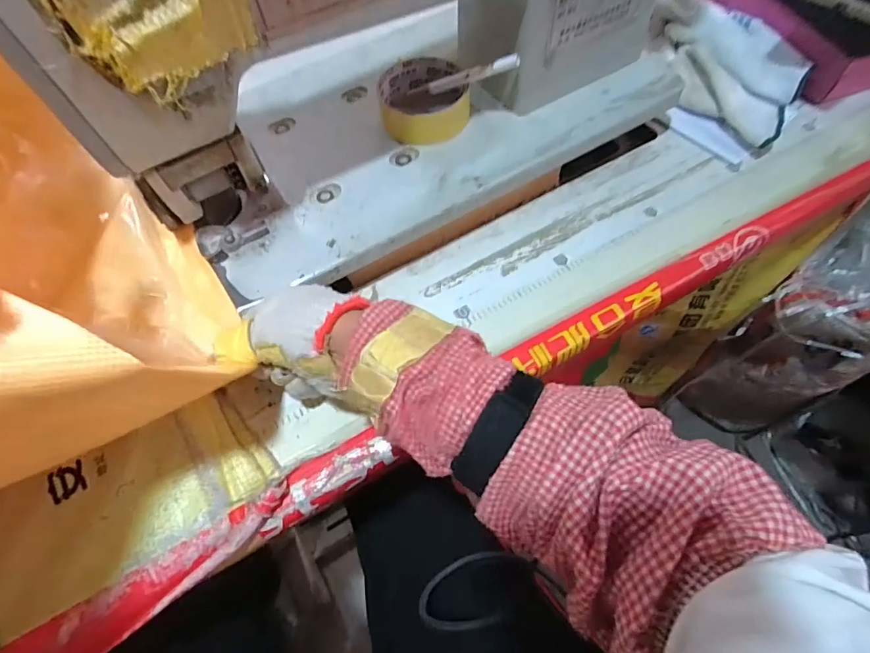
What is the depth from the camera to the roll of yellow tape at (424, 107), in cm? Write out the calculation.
Edges: (379, 101), (470, 101)
Physical size across the line of sight ~ 8.1 cm
Apparent size = 470 - 379 = 91 px
Focal length ~ 470 px
Distance = focal length * physical size / apparent size = 470 * 8.1 / 91 = 41.8 cm
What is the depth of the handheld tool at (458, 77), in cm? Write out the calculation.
Edges: (409, 94), (519, 57)
Physical size across the line of sight ~ 10.0 cm
Apparent size = sqrt((519 - 409)**2 + (94 - 57)**2) = 116 px
Distance = focal length * physical size / apparent size = 470 * 10.0 / 116 = 40.5 cm
